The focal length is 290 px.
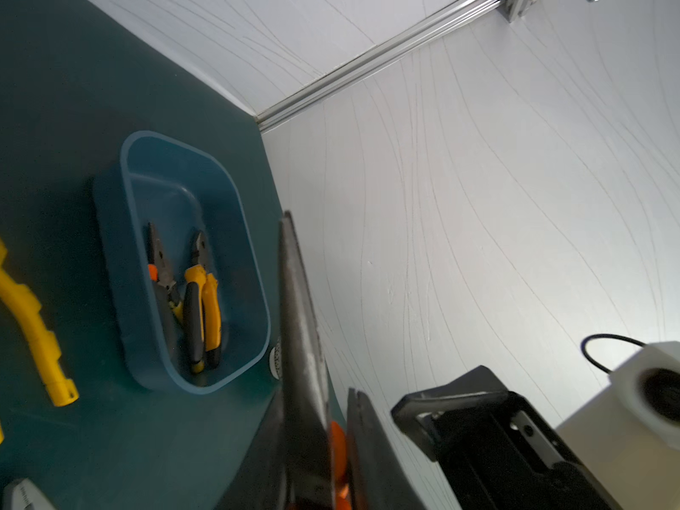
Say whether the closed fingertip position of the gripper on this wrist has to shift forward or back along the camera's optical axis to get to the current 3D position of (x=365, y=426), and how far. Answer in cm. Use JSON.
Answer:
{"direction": "back", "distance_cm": 3.0}

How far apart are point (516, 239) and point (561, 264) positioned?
85mm

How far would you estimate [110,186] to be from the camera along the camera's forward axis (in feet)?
0.782

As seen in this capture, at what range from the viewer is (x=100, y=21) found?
321mm

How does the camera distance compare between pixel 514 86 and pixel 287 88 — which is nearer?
pixel 514 86

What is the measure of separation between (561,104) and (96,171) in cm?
73.0

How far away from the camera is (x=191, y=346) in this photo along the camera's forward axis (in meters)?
0.284

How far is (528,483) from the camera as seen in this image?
0.567ft

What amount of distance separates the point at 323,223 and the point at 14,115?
51.6 cm

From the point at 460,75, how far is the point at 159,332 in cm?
66.5

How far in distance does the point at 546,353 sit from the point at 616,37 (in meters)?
0.540

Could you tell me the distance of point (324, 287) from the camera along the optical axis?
2.246ft

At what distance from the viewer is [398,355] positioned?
64.7 centimetres

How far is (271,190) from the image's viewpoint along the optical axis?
24.82 inches

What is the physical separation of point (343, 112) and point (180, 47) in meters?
0.342

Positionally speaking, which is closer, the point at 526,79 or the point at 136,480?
the point at 136,480

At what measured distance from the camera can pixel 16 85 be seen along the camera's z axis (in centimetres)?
22.3

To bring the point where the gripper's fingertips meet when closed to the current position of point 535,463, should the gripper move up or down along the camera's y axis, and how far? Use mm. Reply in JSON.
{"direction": "down", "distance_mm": 67}

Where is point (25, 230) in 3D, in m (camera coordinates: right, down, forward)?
(-0.245, -0.017, 0.206)

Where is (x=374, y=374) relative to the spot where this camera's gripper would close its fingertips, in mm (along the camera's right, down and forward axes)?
(81, 205, 568)

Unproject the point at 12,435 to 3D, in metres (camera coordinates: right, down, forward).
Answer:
(-0.213, 0.110, 0.175)

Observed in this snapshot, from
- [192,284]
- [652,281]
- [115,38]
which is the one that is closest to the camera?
[192,284]

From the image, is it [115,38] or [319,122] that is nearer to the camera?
[115,38]

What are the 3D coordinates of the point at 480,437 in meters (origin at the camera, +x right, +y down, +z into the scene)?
(0.089, 0.109, 0.193)

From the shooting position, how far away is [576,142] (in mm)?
542

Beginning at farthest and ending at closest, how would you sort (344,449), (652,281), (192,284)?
(652,281) → (192,284) → (344,449)

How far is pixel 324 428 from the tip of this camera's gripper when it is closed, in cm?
3.6
